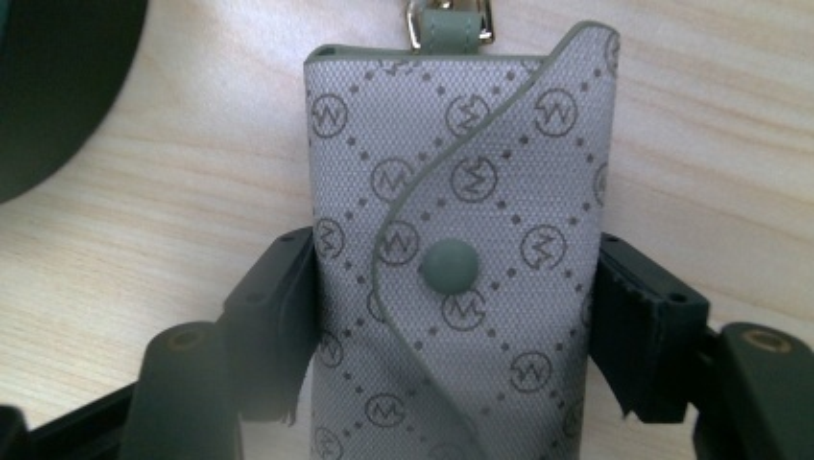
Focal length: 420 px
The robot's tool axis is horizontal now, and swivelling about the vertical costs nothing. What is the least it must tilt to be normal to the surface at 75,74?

0 degrees

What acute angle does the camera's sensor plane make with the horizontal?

11 degrees

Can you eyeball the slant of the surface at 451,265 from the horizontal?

3 degrees

